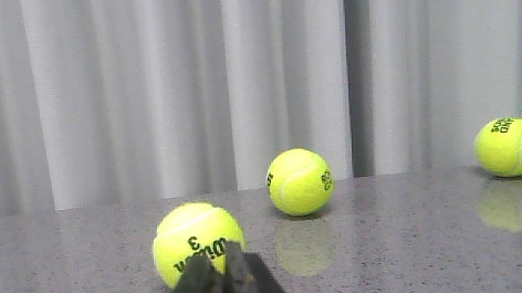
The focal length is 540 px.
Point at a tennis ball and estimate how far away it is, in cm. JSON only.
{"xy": [509, 144], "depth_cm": 58.2}
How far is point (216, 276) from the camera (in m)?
0.116
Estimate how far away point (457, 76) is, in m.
0.672
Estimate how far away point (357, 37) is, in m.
0.664
